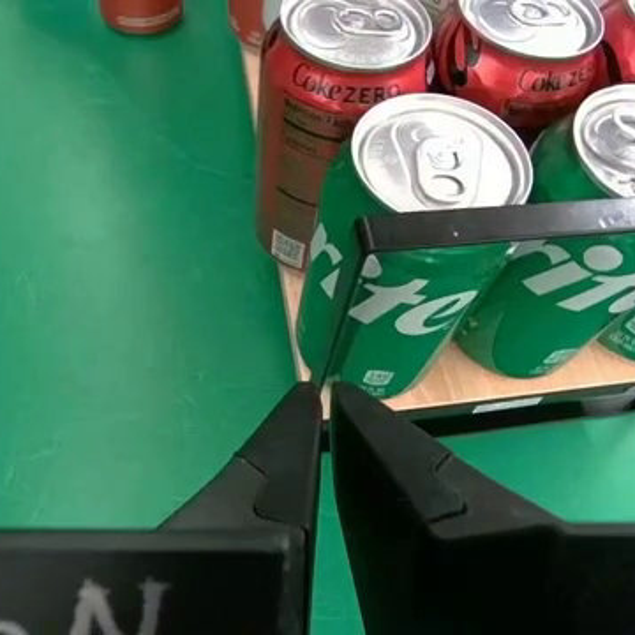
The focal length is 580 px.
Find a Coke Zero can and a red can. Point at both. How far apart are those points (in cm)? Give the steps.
Coke Zero can: at (517, 44), depth ~ 19.9 cm
Red can: at (344, 55), depth ~ 19.3 cm
Difference across the image ~ 6.2 cm
Depth difference = 19.9 - 19.3 = 0.6 cm
Total distance = sqrt(difference across the image**2 + depth difference**2) = sqrt(6.2**2 + 0.6**2) = 6.2 cm
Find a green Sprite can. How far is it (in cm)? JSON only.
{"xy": [434, 157], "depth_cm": 16.9}
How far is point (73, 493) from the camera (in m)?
0.274
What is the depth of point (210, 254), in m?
0.347
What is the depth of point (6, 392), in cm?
29.6
